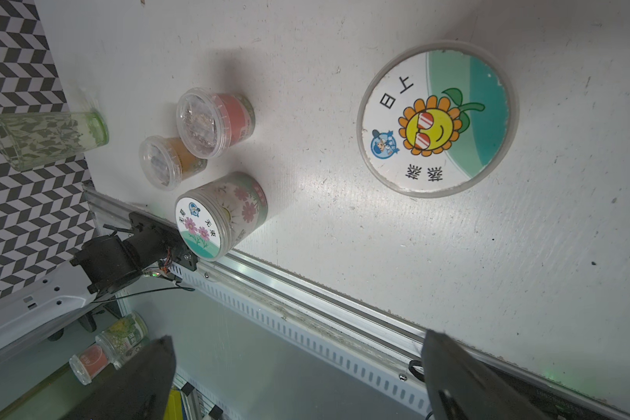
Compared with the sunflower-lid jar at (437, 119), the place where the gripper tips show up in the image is lower.
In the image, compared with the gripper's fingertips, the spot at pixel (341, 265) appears higher.
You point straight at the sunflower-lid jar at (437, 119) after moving 3.5 inches to the right and 2.3 inches up.
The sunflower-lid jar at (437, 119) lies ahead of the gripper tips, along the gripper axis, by 3.5 inches.
